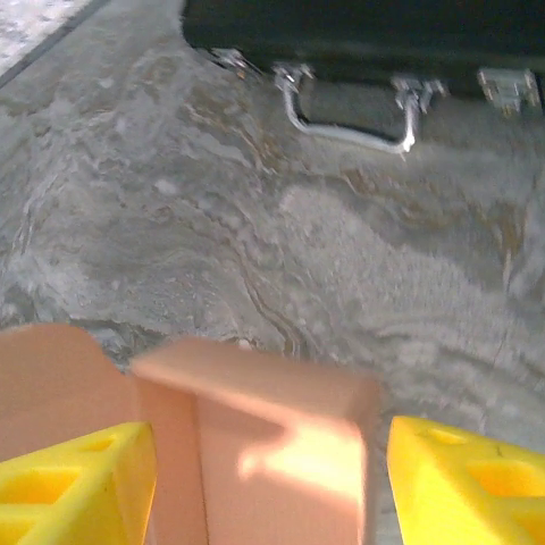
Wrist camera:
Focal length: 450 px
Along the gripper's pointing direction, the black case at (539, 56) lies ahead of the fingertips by 5.5 inches.
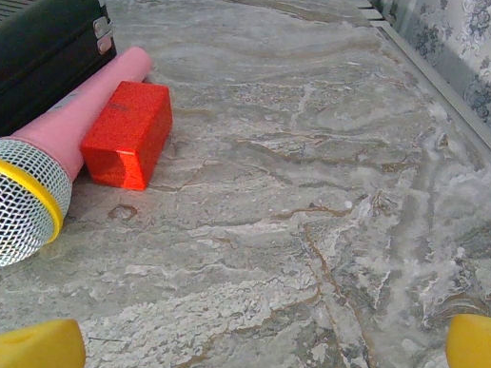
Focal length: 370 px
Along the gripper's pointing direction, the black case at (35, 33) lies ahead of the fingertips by 5.6 inches.
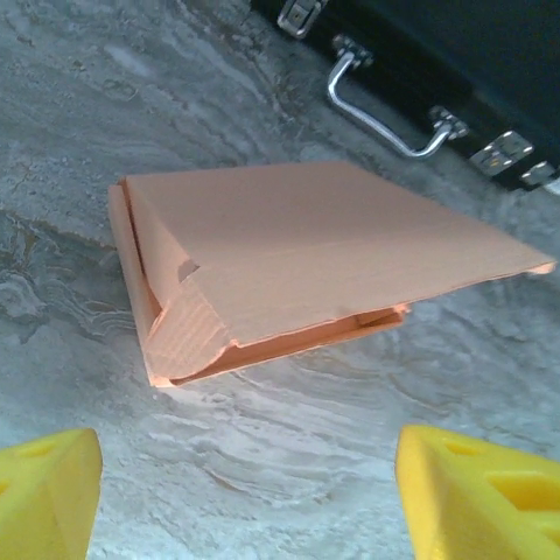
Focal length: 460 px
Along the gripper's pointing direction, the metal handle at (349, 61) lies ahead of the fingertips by 12.4 inches.
